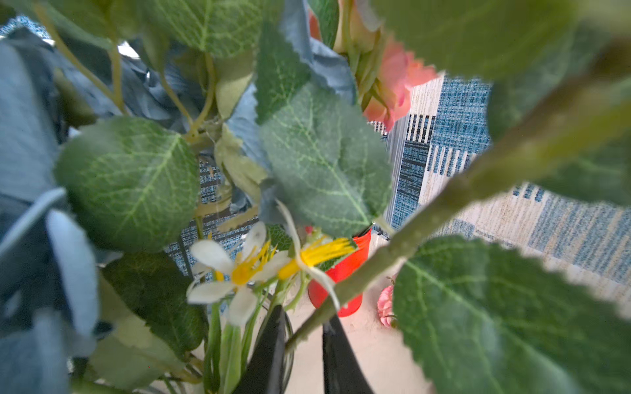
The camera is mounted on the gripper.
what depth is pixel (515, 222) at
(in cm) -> Roughly 41.5 cm.
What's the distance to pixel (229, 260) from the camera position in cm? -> Roughly 9.4 cm.
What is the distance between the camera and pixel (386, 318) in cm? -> Roughly 37.3 cm.
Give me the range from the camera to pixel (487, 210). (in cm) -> Roughly 45.1 cm.
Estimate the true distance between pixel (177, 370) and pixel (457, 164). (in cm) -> Roughly 55.9 cm.
